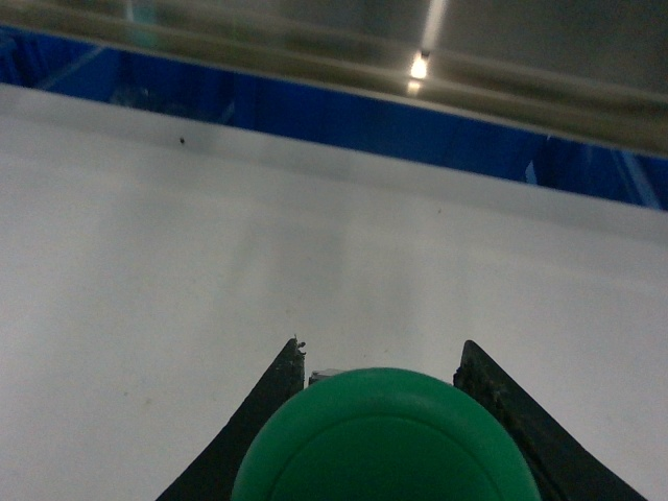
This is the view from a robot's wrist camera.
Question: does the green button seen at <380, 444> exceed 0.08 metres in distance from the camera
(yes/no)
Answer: No

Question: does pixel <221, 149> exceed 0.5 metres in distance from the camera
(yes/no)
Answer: No

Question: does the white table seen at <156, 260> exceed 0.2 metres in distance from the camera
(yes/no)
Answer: Yes

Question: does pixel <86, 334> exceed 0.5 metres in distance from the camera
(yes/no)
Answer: No

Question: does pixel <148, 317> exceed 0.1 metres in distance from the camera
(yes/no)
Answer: Yes

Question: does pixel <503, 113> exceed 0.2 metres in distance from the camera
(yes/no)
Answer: Yes

